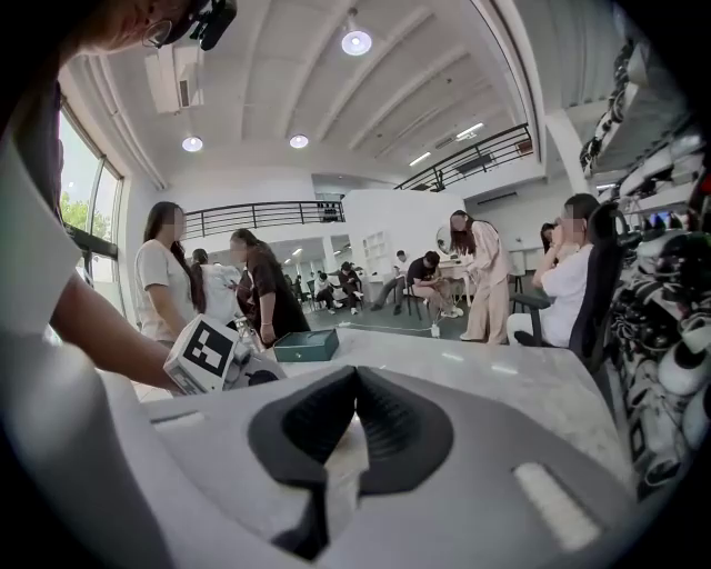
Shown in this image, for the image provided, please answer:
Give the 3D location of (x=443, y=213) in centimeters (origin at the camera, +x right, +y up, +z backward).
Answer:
(193.8, 149.7, -325.3)

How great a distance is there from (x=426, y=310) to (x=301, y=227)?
15.666 feet

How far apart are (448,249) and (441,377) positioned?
354.2 centimetres

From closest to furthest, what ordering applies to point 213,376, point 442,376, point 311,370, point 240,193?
point 213,376, point 442,376, point 311,370, point 240,193

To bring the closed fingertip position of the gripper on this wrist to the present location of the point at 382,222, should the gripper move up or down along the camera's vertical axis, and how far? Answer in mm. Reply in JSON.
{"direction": "up", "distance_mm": 1761}

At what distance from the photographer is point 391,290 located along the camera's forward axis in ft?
14.596

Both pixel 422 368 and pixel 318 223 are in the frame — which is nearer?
pixel 422 368

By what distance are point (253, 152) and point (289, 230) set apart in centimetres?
341.2

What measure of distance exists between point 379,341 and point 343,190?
26.147 ft

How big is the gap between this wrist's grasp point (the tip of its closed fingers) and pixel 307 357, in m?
0.600

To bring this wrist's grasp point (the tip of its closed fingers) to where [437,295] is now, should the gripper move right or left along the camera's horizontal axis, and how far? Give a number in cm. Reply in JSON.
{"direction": "right", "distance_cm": 135.0}

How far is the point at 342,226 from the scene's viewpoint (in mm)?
6326

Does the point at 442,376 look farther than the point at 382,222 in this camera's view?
No

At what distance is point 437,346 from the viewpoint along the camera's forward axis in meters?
0.560

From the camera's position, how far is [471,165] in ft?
12.262

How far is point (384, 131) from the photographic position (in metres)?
5.538

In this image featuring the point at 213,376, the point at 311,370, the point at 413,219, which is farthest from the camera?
the point at 413,219

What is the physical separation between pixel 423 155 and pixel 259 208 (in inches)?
312.02

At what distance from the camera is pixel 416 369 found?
0.457 metres

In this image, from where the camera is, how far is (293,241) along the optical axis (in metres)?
5.694

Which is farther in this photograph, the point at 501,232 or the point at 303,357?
the point at 501,232

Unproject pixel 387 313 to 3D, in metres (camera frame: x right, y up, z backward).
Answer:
(0.716, -0.697, -3.641)

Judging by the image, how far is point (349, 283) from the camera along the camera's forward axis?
426.0cm

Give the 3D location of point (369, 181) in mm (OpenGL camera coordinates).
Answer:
(701, 4880, -7369)

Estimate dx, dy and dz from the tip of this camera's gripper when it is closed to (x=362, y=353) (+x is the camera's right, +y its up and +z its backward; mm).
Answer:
(37, -224, -513)

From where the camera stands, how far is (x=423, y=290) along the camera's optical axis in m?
2.652

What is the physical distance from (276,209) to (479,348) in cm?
632.1
